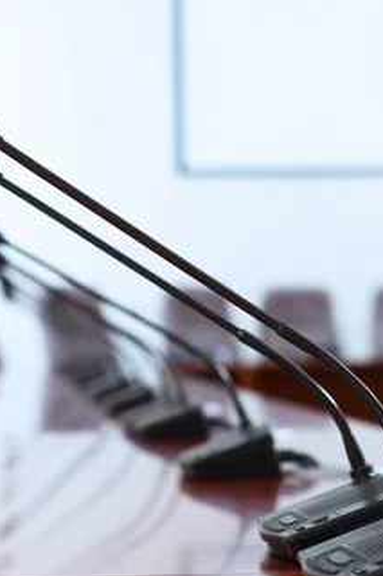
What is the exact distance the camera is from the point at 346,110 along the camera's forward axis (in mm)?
9041

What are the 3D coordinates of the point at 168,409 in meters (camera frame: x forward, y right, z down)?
(2.99, -0.05, 0.24)

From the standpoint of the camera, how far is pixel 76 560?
1415mm

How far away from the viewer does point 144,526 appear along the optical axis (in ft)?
5.39

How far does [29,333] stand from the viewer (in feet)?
30.0

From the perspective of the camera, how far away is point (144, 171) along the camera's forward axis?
9010 millimetres

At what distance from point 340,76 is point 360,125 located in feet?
1.02

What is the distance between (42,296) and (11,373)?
8.03ft

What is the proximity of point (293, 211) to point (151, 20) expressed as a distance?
4.63 feet

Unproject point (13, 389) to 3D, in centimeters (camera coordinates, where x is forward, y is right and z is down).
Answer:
(486, -57, 32)

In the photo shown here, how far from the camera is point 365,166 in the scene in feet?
29.8

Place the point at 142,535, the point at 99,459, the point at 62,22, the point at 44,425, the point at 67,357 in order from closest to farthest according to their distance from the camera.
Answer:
the point at 142,535 < the point at 99,459 < the point at 44,425 < the point at 67,357 < the point at 62,22

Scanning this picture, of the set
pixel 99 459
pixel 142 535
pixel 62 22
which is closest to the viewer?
pixel 142 535

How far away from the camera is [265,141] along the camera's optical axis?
9015 millimetres

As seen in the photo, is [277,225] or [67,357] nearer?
[67,357]

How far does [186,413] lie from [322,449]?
33cm

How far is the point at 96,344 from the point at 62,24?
2.57 metres

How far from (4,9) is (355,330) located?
2.84 m

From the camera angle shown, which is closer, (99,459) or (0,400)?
(99,459)

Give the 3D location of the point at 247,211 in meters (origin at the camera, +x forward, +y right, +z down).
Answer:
(9.06, 0.33, -0.45)

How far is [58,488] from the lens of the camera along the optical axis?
6.65 ft

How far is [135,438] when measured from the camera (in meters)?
2.83
